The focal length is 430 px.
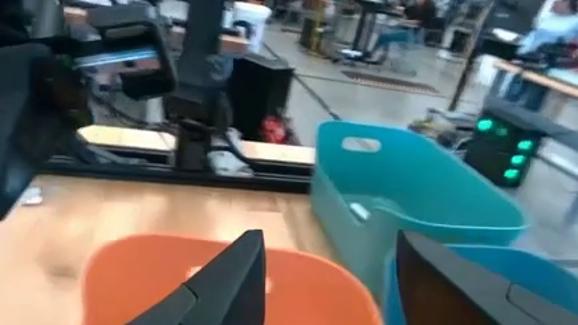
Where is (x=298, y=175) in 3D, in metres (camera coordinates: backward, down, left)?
(-0.681, 0.021, -0.015)

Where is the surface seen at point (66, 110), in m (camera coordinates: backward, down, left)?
(-0.232, -0.028, 0.120)

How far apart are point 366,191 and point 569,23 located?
12.529ft

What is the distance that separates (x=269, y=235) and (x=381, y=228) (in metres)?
0.168

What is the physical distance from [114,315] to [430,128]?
3.775 m

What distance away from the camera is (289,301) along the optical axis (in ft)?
1.042

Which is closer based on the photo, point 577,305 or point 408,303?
point 408,303

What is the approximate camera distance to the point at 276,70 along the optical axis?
98.15 inches

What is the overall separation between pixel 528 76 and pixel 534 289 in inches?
138.55

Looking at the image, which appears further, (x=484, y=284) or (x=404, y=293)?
(x=404, y=293)

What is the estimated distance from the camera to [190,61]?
0.555 m

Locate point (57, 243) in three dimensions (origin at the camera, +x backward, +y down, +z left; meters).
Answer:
(-0.441, 0.084, 0.241)

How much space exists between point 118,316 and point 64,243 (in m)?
0.190

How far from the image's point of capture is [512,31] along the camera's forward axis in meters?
3.779

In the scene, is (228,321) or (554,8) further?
(554,8)

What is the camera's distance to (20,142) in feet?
0.655

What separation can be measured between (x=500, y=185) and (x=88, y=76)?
3.426 metres

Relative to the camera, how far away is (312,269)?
31.1 centimetres

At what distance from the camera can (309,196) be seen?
2.134 feet

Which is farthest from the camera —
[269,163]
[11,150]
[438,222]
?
[269,163]

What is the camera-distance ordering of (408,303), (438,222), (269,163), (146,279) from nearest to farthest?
(408,303) < (146,279) < (438,222) < (269,163)

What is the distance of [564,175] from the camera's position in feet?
11.191

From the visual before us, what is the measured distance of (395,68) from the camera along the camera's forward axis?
18.106 feet
